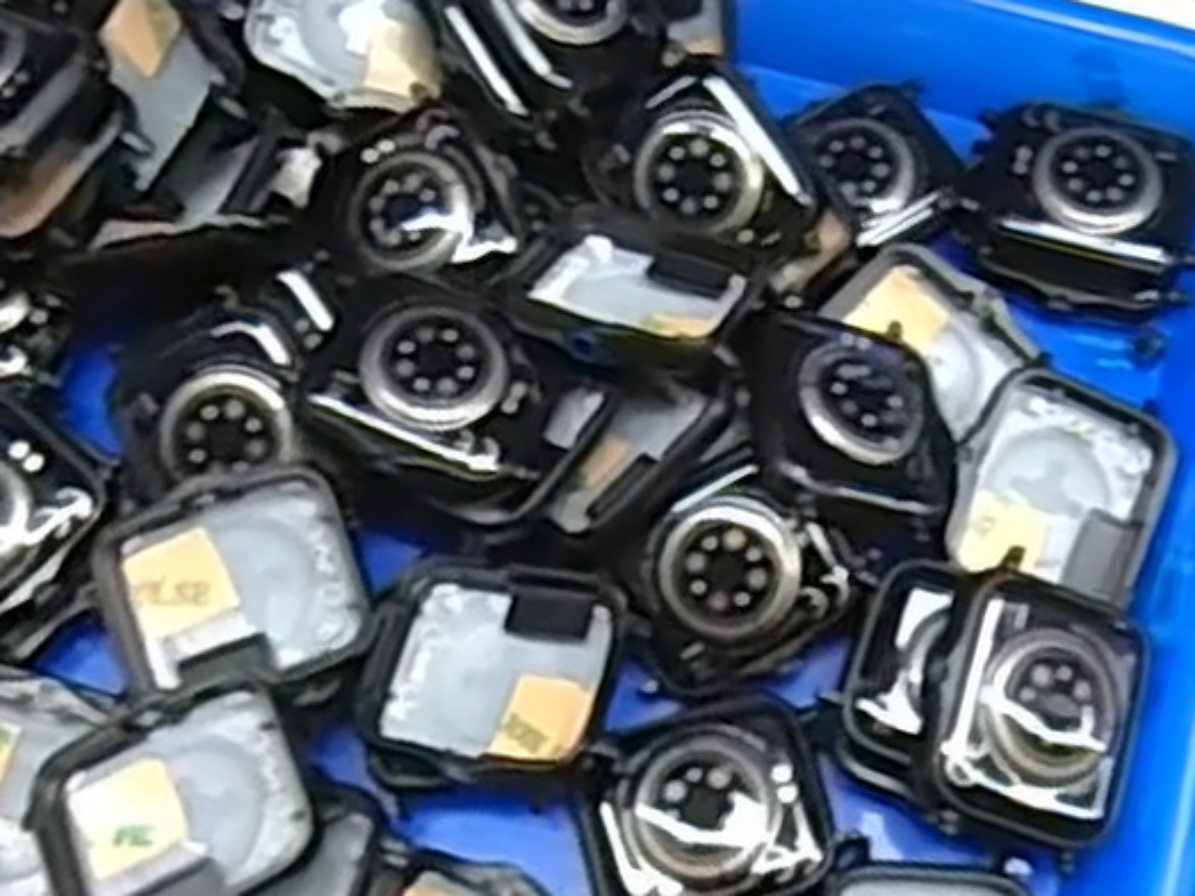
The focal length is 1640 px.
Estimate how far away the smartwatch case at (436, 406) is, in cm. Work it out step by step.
Endpoints: (333, 330), (562, 481)
Real size ≈ 4.9 cm
Size in the image = √((562 - 333)² + (481 - 330)²) = 274 px
Distance from the camera = focal length × real size / size in the image = 1640 × 4.9 / 274 = 29.3 cm
